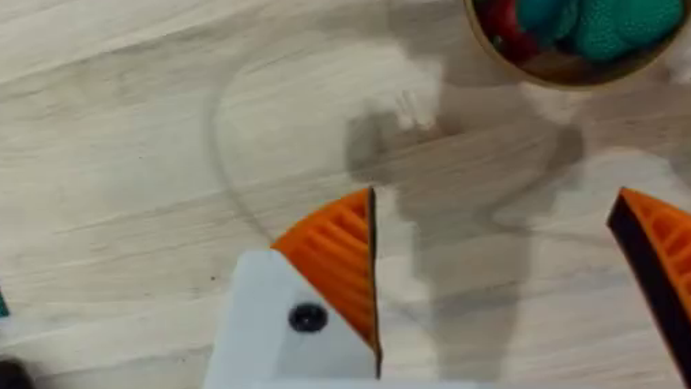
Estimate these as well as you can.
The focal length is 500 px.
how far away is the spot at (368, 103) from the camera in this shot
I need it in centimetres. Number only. 34.0
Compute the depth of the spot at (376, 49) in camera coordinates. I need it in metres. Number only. 0.335
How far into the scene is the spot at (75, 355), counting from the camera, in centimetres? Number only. 39.3
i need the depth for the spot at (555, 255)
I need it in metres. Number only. 0.338
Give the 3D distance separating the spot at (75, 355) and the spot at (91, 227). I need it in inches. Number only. 4.1
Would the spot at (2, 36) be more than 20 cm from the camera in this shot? yes
